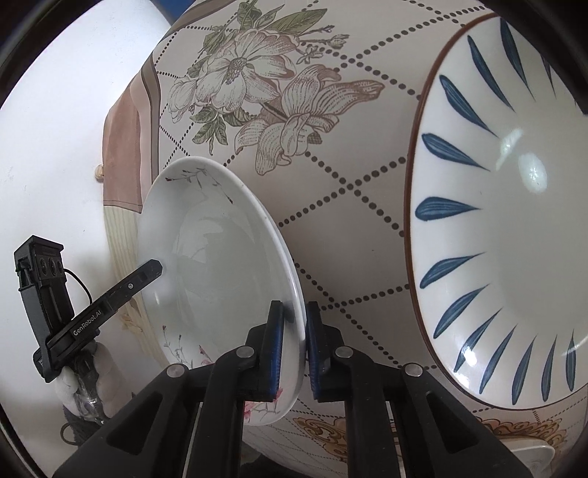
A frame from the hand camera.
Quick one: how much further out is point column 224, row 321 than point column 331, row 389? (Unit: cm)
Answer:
12.0 cm.
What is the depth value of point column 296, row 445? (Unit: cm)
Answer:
22.9 cm.
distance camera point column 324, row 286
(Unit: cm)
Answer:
13.1 cm.
